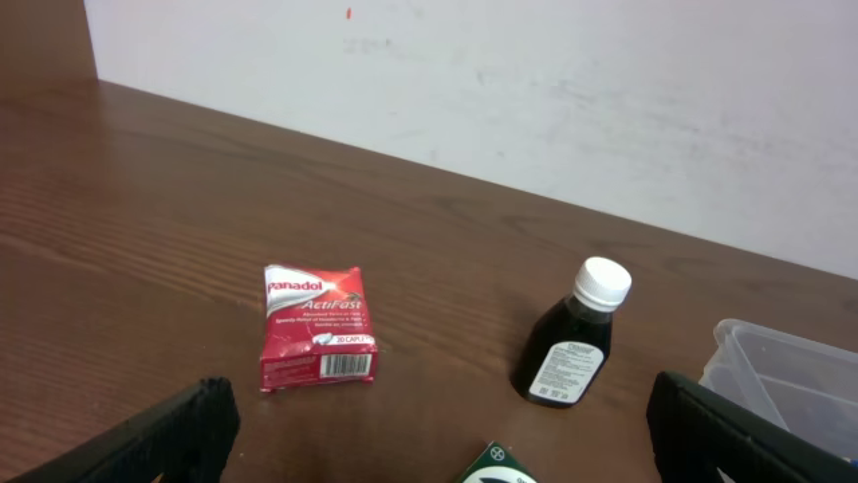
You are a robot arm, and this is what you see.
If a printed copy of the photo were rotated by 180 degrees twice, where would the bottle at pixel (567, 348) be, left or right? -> right
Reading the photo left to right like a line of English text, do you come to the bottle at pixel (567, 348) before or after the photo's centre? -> after
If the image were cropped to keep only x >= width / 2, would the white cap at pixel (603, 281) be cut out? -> no
